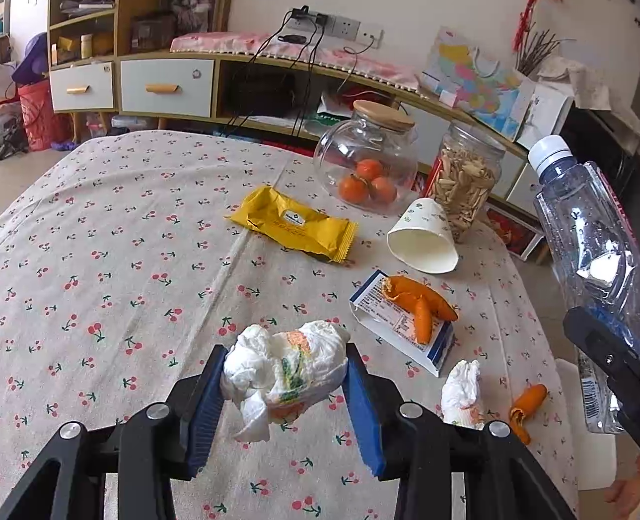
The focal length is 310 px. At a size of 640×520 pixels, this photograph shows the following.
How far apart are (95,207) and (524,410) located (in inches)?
19.74

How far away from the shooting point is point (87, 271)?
22.4 centimetres

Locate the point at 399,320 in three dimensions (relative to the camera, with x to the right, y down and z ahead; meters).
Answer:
(0.070, 0.052, 0.258)

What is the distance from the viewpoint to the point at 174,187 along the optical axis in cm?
34.2

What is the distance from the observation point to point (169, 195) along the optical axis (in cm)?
32.7

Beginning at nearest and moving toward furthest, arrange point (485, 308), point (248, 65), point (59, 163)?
1. point (485, 308)
2. point (59, 163)
3. point (248, 65)

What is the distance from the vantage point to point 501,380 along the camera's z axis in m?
0.251

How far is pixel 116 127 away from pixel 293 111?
664 millimetres

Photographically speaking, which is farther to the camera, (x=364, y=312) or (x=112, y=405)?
(x=364, y=312)

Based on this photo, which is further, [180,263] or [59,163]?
[59,163]

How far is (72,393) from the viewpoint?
0.147 m

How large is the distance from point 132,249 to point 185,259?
0.191ft

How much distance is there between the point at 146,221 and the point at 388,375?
11.15 inches

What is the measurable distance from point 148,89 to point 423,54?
96.5cm

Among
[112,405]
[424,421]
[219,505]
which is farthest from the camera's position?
[112,405]

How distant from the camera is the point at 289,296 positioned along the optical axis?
269 millimetres

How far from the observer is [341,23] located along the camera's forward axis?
0.858 meters

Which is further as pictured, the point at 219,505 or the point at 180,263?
the point at 180,263

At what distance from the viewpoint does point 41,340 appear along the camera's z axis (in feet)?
0.537

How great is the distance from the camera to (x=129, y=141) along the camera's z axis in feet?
1.359

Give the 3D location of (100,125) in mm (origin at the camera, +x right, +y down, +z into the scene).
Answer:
(-857, -565, 910)

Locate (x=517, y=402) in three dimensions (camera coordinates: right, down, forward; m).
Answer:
(0.189, 0.126, 0.219)

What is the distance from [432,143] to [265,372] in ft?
3.092
